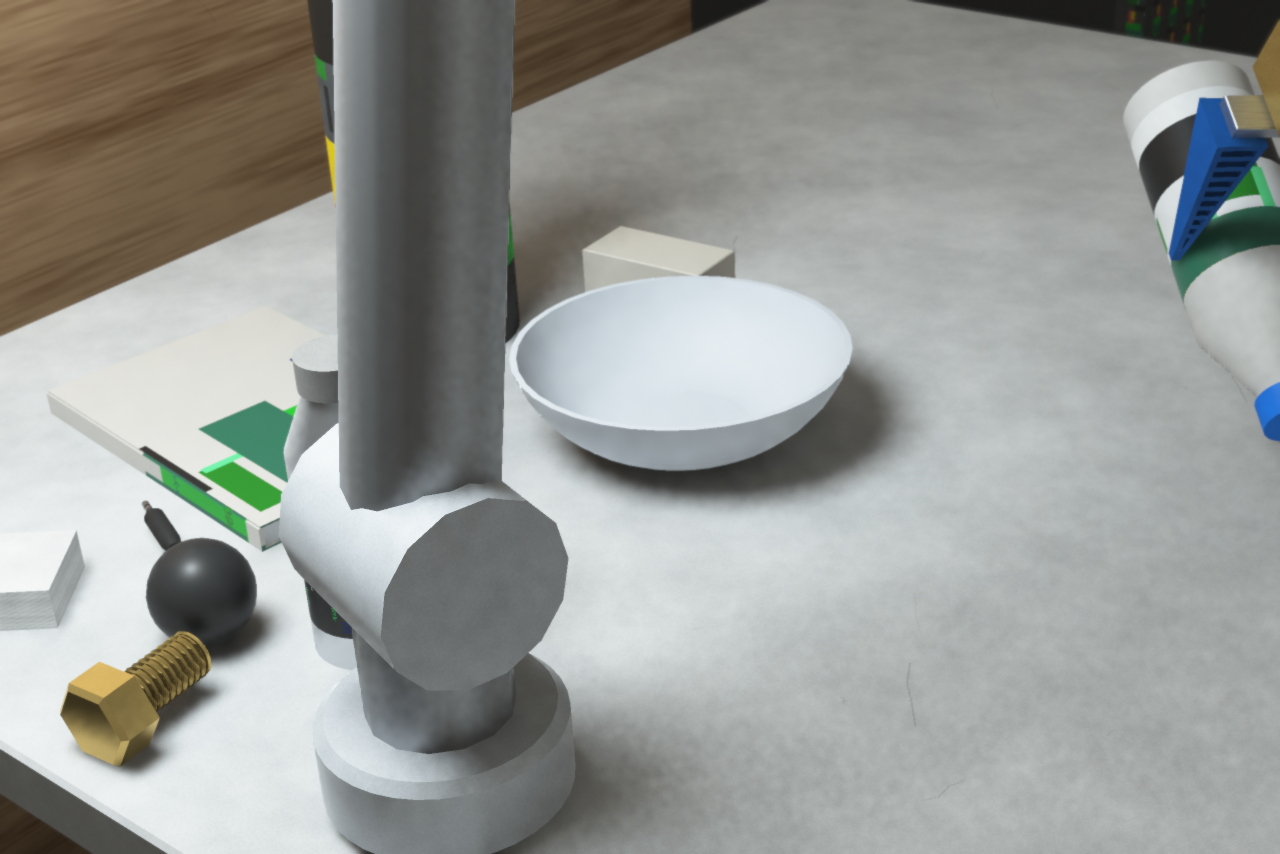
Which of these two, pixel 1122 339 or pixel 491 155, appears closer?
pixel 491 155

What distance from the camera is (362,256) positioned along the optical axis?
0.55m

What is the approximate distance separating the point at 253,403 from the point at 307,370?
23.4cm

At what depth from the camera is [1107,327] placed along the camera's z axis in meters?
0.95

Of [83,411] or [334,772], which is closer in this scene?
[334,772]

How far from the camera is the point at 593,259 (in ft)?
3.18

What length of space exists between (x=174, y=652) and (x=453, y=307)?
224 millimetres

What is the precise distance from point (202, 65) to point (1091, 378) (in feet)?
2.08

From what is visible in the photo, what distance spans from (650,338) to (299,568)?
332 millimetres

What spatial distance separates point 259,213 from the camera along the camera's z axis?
1.29 metres

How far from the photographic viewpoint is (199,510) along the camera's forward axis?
0.83 m

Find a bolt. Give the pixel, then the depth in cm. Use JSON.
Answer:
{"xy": [131, 698], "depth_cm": 66.8}

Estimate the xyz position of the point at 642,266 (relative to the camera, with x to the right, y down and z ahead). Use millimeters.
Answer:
(1, -82, 952)

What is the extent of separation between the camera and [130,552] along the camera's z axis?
2.633 feet

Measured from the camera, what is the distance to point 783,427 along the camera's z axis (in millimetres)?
804

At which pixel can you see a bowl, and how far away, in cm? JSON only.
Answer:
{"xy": [681, 369], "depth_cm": 91.1}

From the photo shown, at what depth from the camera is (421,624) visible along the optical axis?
0.57 m

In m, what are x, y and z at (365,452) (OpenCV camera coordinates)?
(-0.084, 0.008, 0.572)

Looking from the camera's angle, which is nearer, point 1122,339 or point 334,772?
point 334,772
